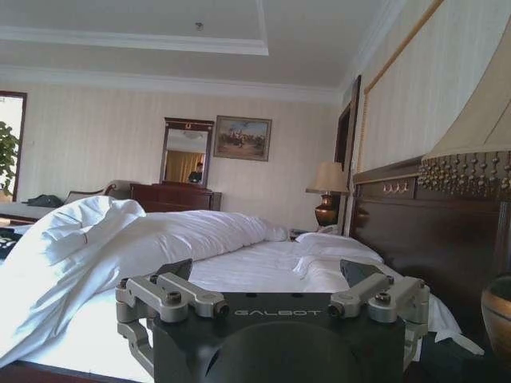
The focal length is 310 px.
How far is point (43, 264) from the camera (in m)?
0.867
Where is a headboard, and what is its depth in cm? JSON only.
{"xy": [448, 241], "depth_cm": 109.6}
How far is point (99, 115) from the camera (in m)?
4.662
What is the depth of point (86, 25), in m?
3.424
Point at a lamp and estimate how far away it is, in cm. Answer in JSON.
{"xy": [330, 183], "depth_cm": 291.2}
